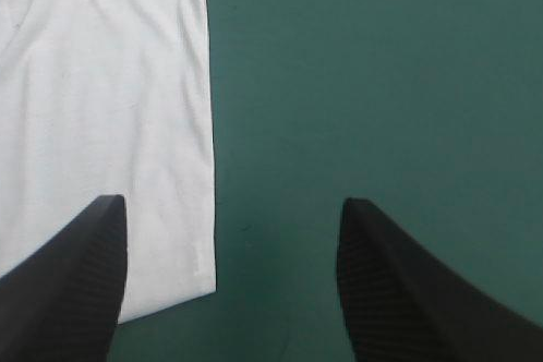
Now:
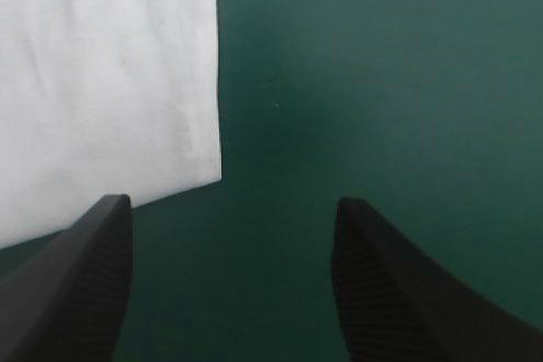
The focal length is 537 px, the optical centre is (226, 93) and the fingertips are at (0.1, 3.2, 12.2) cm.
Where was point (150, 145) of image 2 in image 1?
[174, 267]
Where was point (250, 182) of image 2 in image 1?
[232, 294]
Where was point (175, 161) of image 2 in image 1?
[188, 277]
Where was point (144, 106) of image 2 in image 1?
[171, 243]
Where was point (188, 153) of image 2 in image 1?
[196, 272]
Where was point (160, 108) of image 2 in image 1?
[181, 244]
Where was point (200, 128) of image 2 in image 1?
[203, 256]
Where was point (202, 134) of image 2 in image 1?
[205, 260]
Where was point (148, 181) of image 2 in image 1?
[172, 290]
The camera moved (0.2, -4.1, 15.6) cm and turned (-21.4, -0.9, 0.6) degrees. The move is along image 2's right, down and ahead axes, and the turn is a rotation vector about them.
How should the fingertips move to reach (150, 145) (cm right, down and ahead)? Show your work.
In image 1: (174, 267)
Lens distortion: small
Corrected for the turn = (174, 267) rotated by (21.4, 0.9, -0.6) degrees = (186, 61)
Disparity in y = 61 − 145 = -84 px
Pixels from centre = 61 − 93 = -32 px
Depth = (focal length × move down − pixels from centre × move ahead) / disparity = (537 × (-4.1) − (-32) × 15.6) / (-84) = (-2201.7 − (-499.2)) / (-84) = -1702.5 / (-84) = 20.3 cm
Right of the camera = (x − centre x) × depth / focal length = (150 − 226) × 20.3 / 537 = -2.9 cm
Down from the camera = (y − centre y) × depth / focal length = (145 − 93) × 20.3 / 537 = 2.0 cm
Offset = (right, down, depth) − fingertips = (-2.9, 2.0, 20.3) − (0.1, 3.2, 12.2) = (-3.0, -1.2, 8.1) cm
Would the fingertips close on that exact spot? no
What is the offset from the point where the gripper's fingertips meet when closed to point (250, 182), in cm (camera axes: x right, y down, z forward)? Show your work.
In image 1: (232, 294)
Lens distortion: small
Corrected for the turn = (232, 294) rotated by (21.4, 0.9, -0.6) degrees = (241, 85)
Disparity in y = 85 − 182 = -97 px
Pixels from centre = 85 − 93 = -8 px
Depth = (focal length × move down − pixels from centre × move ahead) / disparity = (537 × (-4.1) − (-8) × 15.6) / (-97) = (-2201.7 − (-124.8)) / (-97) = -2076.9 / (-97) = 21.4 cm
Right of the camera = (x − centre x) × depth / focal length = (250 − 226) × 21.4 / 537 = 1.0 cm
Down from the camera = (y − centre y) × depth / focal length = (182 − 93) × 21.4 / 537 = 3.5 cm
Offset = (right, down, depth) − fingertips = (1.0, 3.5, 21.4) − (0.1, 3.2, 12.2) = (0.9, 0.3, 9.2) cm
Would the fingertips close on that exact spot? no
